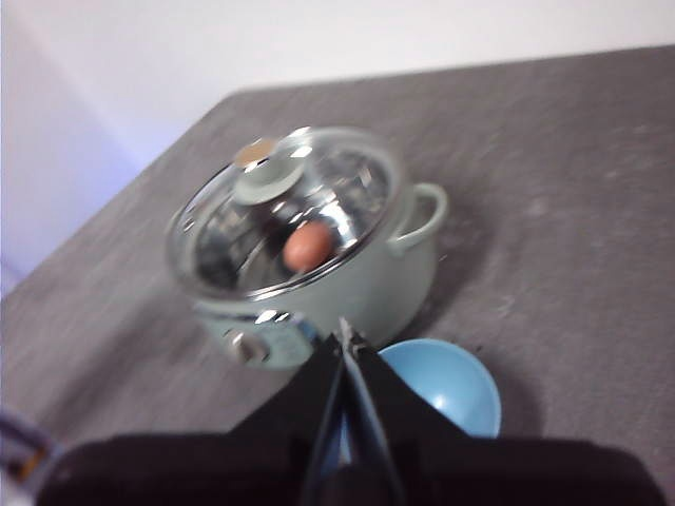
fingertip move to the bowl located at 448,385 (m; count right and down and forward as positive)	(0.084, 0.169, 0.205)
